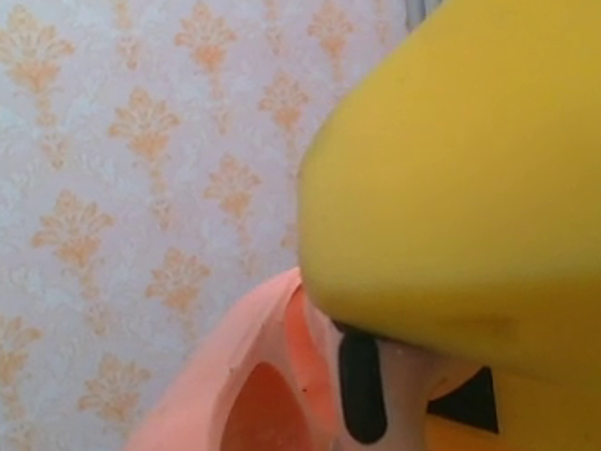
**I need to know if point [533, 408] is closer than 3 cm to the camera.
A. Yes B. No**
B. No

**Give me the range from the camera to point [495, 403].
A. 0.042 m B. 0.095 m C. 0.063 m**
C. 0.063 m

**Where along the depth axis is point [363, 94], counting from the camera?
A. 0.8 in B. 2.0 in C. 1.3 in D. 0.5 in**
B. 2.0 in

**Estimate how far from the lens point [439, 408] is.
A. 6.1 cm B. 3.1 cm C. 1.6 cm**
A. 6.1 cm

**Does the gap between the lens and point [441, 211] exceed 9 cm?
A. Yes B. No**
B. No

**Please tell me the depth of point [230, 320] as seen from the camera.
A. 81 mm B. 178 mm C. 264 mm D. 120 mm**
A. 81 mm

